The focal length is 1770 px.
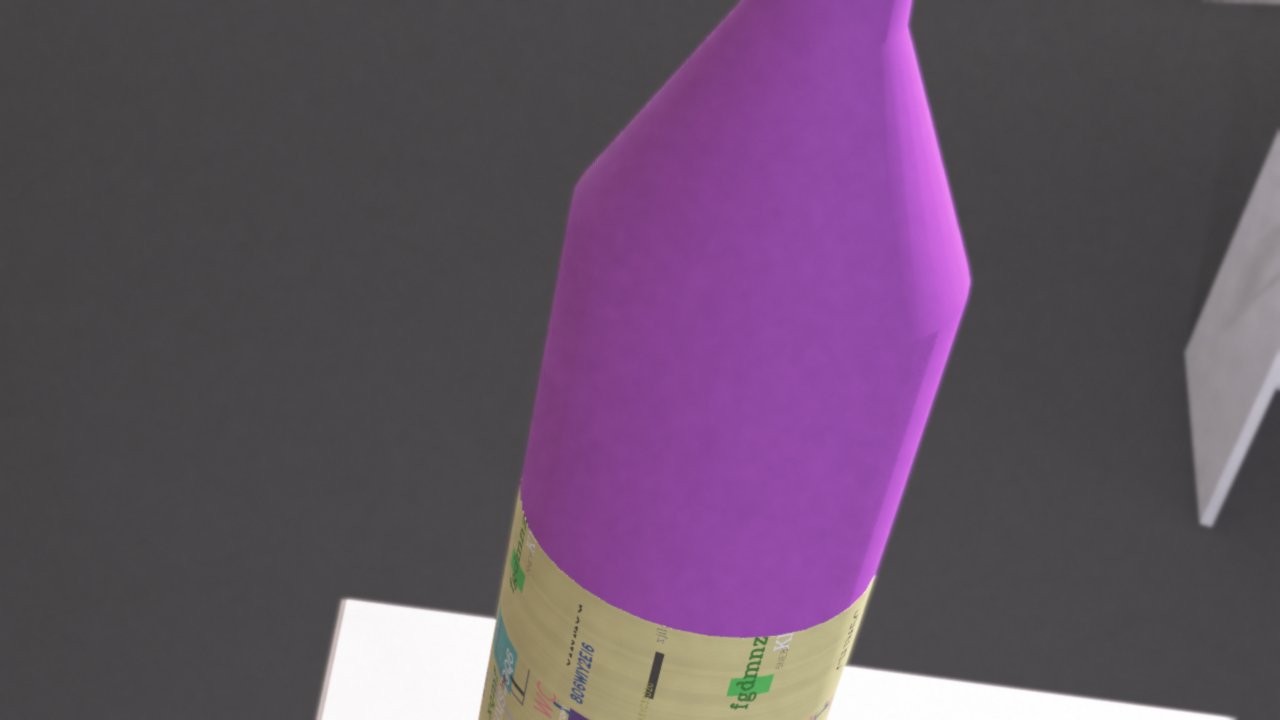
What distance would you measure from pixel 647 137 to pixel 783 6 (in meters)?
0.040

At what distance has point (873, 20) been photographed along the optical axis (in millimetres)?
341

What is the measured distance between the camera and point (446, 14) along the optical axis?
117.25 inches

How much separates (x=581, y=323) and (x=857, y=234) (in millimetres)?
62

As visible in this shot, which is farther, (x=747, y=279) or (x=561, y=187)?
(x=561, y=187)

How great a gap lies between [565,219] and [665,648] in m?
2.100

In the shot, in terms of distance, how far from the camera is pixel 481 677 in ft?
1.918

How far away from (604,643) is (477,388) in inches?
67.41

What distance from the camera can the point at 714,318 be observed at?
34.7cm

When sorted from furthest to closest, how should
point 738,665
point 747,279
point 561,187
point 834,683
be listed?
point 561,187
point 834,683
point 738,665
point 747,279

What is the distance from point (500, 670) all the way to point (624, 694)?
0.045m

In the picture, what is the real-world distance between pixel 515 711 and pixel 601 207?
0.135 m

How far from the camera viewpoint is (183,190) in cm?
235.3

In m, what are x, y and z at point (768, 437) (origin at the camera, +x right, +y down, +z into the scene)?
(0.026, 0.016, 0.359)

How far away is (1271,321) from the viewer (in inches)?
81.07

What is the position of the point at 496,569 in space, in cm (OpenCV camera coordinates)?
(-14.9, 21.8, 183.8)

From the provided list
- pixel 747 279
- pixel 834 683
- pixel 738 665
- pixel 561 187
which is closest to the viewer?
pixel 747 279

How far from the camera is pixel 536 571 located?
1.336 ft

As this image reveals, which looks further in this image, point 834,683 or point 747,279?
point 834,683

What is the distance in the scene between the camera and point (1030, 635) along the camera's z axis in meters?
1.905

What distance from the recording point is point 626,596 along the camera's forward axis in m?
0.389

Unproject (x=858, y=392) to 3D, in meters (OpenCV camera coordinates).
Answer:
(0.044, 0.007, 0.358)
